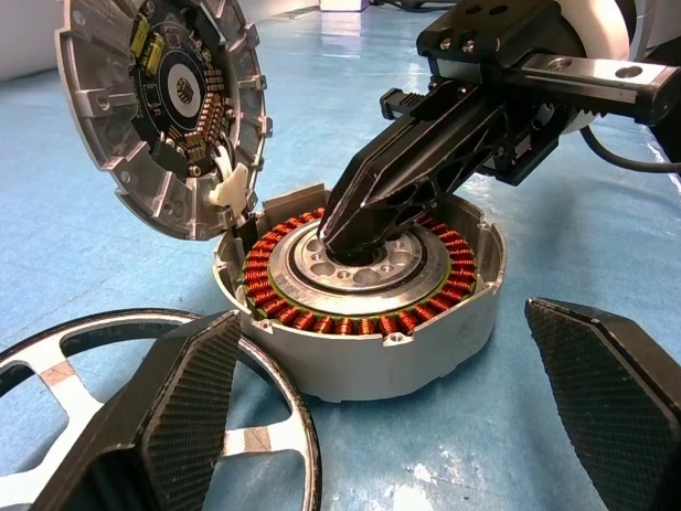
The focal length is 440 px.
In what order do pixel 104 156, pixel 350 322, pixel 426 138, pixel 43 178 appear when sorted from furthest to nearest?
1. pixel 43 178
2. pixel 426 138
3. pixel 350 322
4. pixel 104 156

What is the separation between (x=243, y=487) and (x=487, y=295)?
0.278 ft

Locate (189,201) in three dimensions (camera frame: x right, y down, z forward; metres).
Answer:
(-0.046, -0.016, 0.134)

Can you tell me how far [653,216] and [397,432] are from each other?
19.5 cm

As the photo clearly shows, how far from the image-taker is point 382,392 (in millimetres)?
119

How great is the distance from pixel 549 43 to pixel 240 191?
11.4cm

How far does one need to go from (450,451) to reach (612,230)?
0.518ft

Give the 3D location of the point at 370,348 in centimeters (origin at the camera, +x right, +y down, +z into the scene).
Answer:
(0.8, 2.3, 10.7)

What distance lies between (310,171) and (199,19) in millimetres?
143

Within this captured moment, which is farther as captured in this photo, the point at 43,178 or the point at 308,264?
the point at 43,178

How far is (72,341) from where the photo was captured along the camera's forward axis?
0.377ft

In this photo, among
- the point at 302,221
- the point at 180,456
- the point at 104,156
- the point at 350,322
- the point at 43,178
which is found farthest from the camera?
the point at 43,178

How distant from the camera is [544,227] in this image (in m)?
0.219

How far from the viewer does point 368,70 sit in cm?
49.4

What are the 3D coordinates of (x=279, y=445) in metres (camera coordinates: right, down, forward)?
(-0.015, 0.047, 0.105)

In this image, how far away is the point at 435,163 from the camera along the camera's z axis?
138 mm

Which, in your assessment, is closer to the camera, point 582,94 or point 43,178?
point 582,94

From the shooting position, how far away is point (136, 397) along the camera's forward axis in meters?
0.066

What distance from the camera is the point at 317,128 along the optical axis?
34.2 cm

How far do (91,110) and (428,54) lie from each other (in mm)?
116

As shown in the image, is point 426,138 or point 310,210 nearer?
point 426,138

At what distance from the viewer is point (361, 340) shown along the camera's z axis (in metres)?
0.106

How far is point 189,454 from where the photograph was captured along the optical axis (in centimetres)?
7.3
